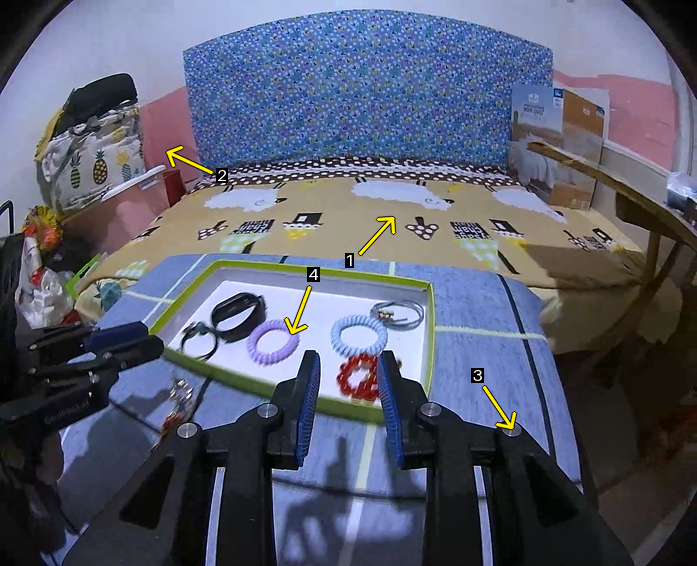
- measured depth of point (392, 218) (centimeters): 67
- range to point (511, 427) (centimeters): 6
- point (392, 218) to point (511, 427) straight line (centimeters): 66
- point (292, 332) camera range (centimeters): 26
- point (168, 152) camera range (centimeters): 116
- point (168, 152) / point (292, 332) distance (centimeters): 159
